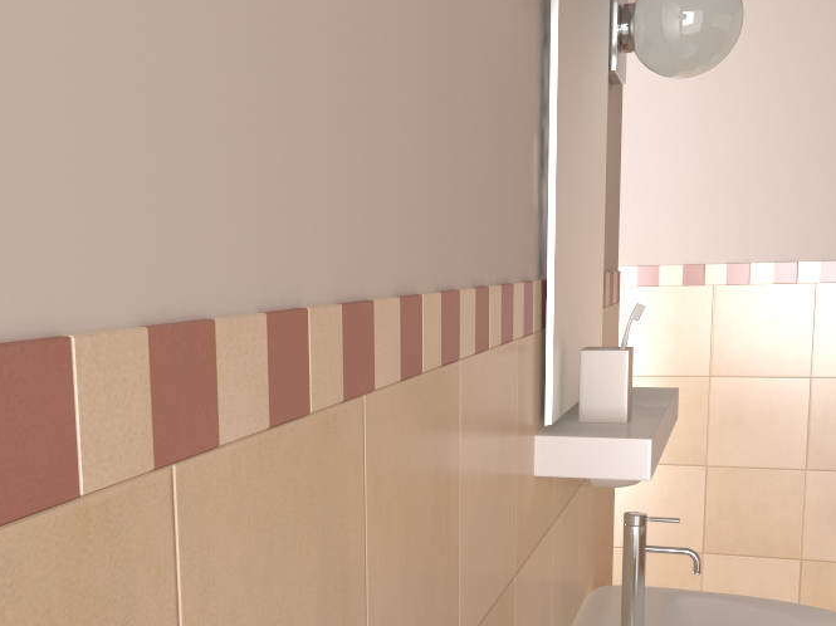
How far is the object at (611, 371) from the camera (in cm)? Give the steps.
Endpoints: (637, 304), (623, 423)
Real span ≈ 15.4 cm
Span in the image = √((637 - 623)² + (423 - 304)²) = 120 px
Focal length ≈ 1110 px
Depth = focal length × real span / span in the image = 1110 × 15.4 / 120 = 142.4 cm
